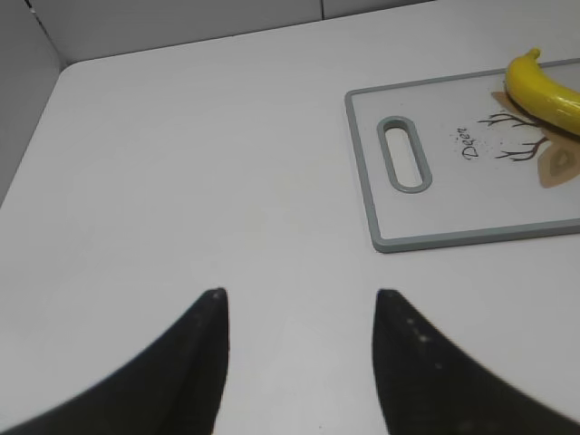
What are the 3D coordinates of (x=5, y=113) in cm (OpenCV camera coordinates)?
(-34.3, -10.8, 53.7)

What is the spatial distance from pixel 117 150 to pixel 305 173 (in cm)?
23.5

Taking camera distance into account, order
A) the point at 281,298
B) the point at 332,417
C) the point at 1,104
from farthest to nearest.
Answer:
the point at 1,104 → the point at 281,298 → the point at 332,417

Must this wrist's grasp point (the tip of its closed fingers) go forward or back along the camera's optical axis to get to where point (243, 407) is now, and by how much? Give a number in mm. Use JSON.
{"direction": "forward", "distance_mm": 204}

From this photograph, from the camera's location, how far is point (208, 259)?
16.20 inches

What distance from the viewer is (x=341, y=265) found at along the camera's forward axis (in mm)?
387

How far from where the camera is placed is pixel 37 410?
34.5 centimetres

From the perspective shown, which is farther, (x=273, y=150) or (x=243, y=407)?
(x=273, y=150)

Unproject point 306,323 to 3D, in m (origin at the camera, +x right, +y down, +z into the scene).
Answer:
(0.012, 0.096, 0.358)

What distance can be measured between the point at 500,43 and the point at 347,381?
453 mm

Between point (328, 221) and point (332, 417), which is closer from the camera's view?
point (332, 417)

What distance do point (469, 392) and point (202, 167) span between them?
17.49 inches

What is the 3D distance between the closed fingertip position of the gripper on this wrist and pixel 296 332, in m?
0.244

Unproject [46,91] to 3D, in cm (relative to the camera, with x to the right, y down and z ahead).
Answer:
(-34.2, -15.6, 62.5)

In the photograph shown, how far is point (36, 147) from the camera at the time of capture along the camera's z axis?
558 mm

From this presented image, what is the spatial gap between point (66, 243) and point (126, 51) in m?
0.352

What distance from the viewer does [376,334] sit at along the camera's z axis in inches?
4.51

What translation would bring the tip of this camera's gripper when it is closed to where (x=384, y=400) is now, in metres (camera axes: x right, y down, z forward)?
(0.020, 0.015, -0.011)

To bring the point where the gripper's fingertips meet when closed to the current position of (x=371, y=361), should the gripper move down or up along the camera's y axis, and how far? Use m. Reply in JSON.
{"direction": "down", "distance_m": 0.084}

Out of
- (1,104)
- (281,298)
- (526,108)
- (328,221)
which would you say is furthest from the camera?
(1,104)

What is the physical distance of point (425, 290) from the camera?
1.184ft

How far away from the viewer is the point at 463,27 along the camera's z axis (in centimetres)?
58.8

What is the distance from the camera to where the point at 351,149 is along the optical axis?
475 mm

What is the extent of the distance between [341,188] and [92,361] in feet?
0.875

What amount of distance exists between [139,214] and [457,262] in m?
0.311

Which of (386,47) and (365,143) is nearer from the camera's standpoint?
(365,143)

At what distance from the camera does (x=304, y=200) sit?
440 mm
